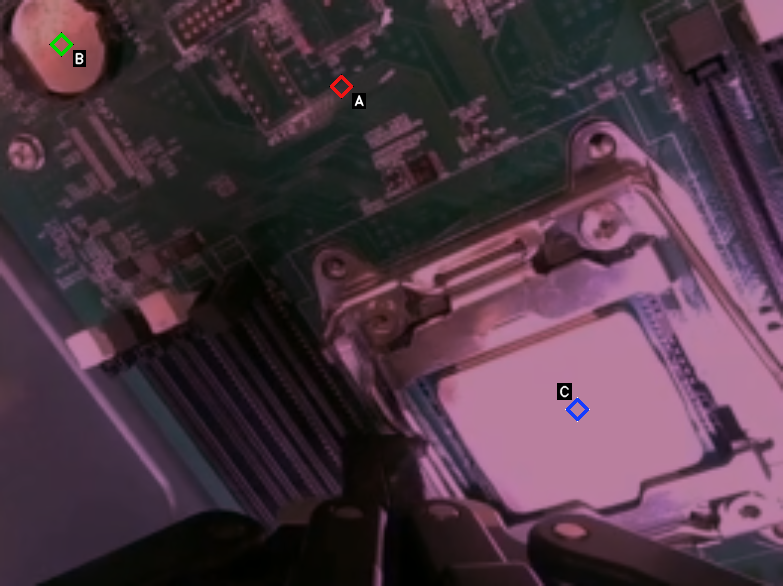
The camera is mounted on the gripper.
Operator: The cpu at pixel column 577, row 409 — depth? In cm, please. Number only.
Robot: 14.6
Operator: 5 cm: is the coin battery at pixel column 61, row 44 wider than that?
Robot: No.
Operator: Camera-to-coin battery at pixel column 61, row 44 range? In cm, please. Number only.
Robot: 14.2
